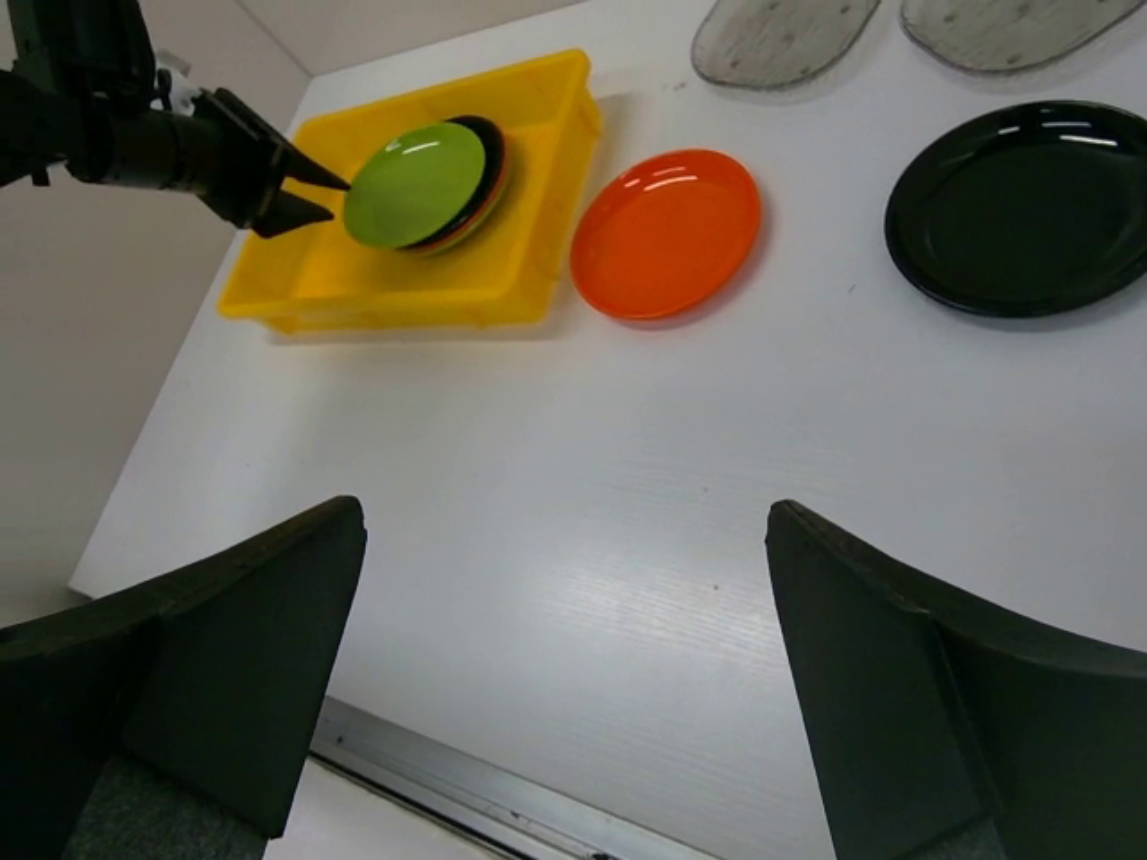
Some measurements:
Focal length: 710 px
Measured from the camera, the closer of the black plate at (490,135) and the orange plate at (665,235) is the orange plate.
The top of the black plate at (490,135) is 39 mm above the tabletop.
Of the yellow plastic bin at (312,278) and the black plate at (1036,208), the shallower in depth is the black plate.
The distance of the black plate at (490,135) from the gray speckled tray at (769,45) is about 250 mm.
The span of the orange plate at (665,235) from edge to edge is 150 mm.
